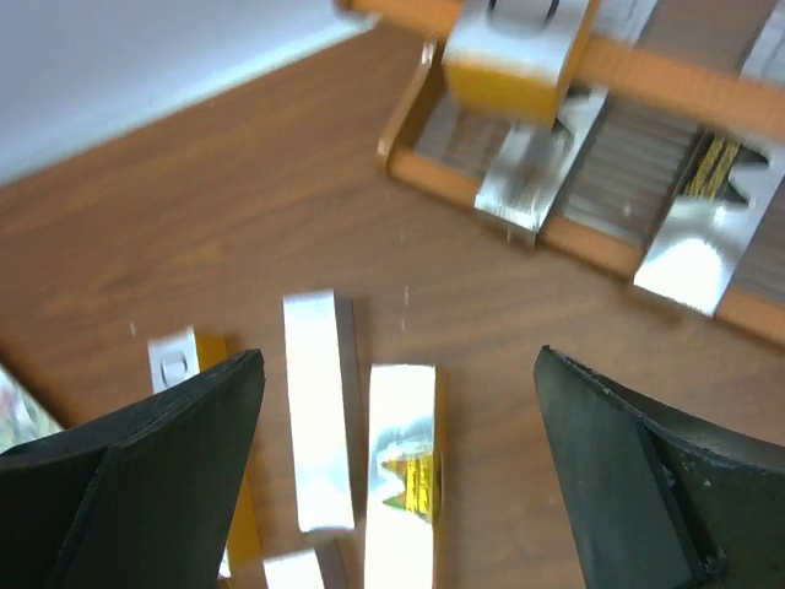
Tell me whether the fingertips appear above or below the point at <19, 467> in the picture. above
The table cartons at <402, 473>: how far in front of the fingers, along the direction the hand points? 1.6in
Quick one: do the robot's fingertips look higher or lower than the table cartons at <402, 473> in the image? higher
